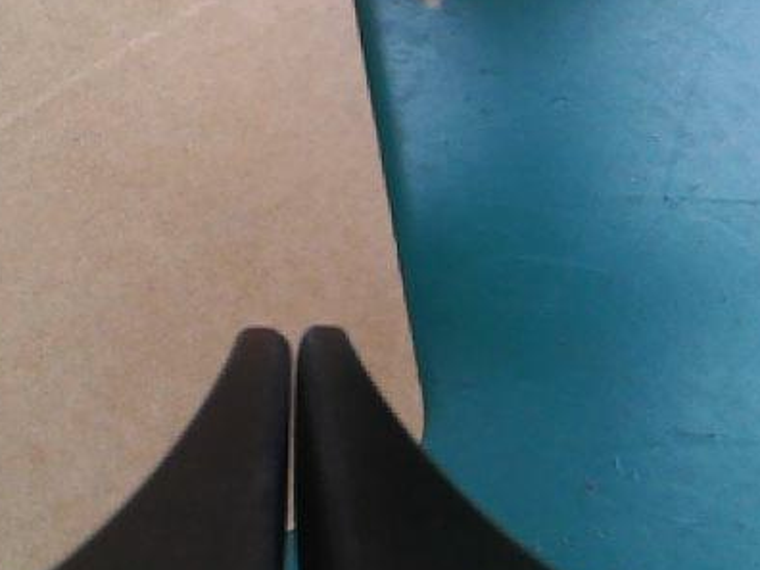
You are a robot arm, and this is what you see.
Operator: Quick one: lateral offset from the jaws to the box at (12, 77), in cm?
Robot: left 5.6
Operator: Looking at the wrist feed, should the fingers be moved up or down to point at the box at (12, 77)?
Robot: up
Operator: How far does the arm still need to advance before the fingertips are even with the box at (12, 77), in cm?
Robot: 8.5
